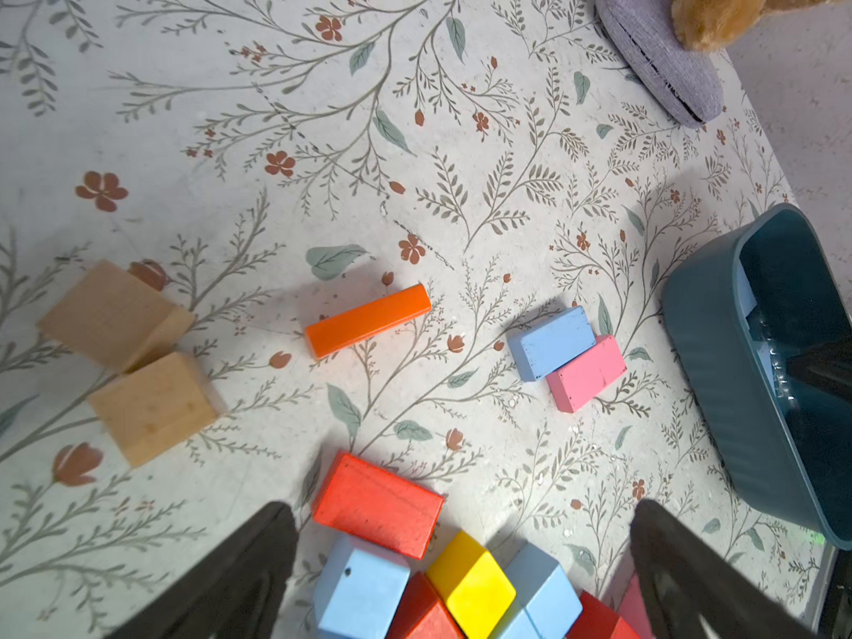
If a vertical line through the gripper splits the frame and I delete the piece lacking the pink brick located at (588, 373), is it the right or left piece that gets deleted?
Left.

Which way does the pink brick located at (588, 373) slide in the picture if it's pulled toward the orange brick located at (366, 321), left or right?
Left.

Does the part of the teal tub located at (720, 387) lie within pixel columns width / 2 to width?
Yes.

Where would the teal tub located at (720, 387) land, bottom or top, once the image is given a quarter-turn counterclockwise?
Top.

